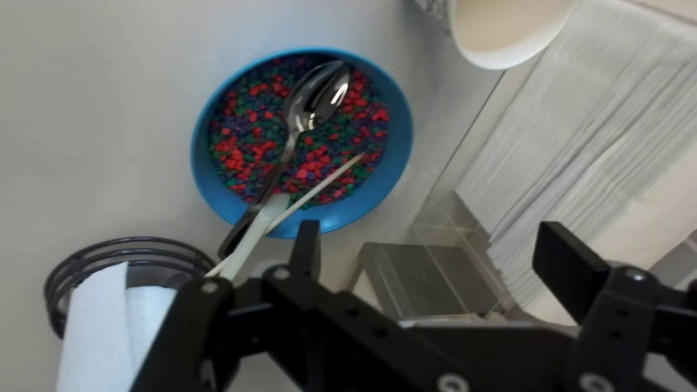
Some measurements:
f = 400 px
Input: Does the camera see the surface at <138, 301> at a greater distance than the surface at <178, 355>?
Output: Yes
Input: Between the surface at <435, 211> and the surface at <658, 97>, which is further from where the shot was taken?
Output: The surface at <435, 211>
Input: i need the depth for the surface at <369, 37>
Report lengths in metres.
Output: 0.337 m
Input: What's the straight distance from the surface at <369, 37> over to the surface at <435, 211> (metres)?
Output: 0.250 m
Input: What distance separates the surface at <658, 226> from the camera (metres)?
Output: 0.297 m
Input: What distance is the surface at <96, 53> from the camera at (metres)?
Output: 0.283 m
